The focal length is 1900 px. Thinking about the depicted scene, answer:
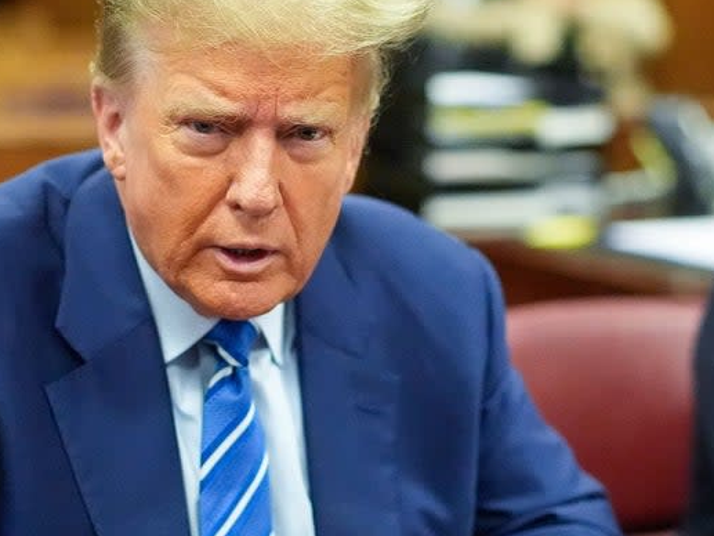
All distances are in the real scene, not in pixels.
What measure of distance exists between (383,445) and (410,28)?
0.39 metres

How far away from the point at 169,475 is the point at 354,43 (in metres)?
0.41

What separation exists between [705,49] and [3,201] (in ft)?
23.8

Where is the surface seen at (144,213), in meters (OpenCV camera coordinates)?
(-0.19, -0.05, 1.67)

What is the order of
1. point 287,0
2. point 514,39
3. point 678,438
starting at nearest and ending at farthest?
point 287,0 < point 678,438 < point 514,39

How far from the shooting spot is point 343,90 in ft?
5.41

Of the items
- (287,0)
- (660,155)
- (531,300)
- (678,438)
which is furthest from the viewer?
(660,155)

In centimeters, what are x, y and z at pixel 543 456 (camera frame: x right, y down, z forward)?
(19, 19, 193)

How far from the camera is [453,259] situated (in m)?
1.95

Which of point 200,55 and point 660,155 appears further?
point 660,155

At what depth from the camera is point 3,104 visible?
237 inches

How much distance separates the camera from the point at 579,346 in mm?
2567

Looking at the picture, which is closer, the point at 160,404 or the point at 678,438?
the point at 160,404

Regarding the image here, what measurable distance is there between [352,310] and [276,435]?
16cm

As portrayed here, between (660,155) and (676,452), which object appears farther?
(660,155)

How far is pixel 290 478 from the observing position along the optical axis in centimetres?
177

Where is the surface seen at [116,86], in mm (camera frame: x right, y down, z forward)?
(-214, -162, 1687)

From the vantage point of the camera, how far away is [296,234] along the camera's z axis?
1.67 meters

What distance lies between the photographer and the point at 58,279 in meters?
1.72

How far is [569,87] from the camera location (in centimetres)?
737

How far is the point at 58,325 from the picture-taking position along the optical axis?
167cm

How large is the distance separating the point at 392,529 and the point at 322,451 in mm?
100

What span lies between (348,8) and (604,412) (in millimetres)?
1079
